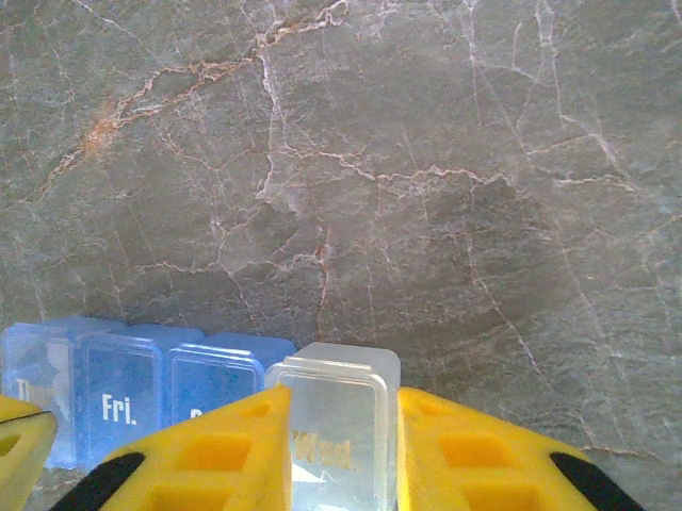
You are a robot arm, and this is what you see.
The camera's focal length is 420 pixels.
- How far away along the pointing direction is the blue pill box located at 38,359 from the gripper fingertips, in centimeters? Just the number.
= 2.3
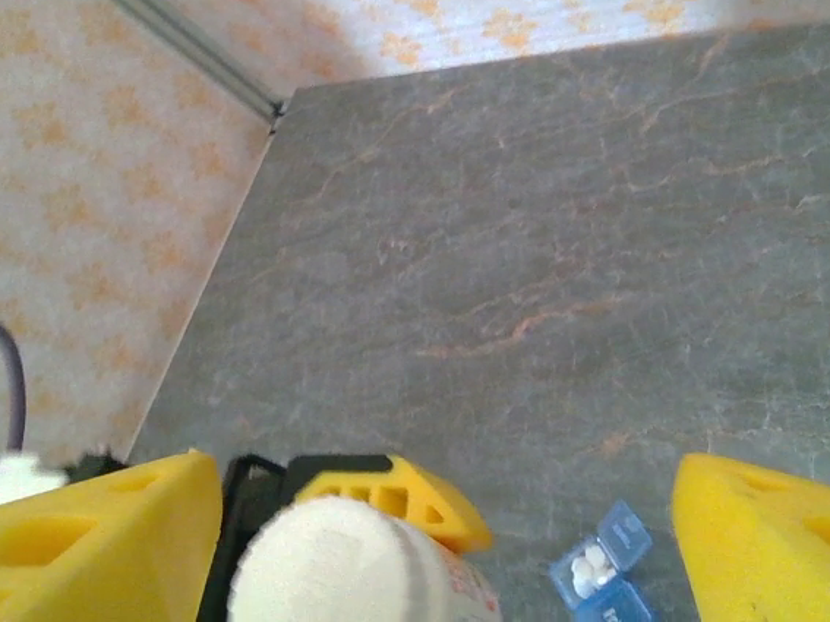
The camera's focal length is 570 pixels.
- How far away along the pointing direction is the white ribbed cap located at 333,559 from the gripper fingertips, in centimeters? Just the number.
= 1.4
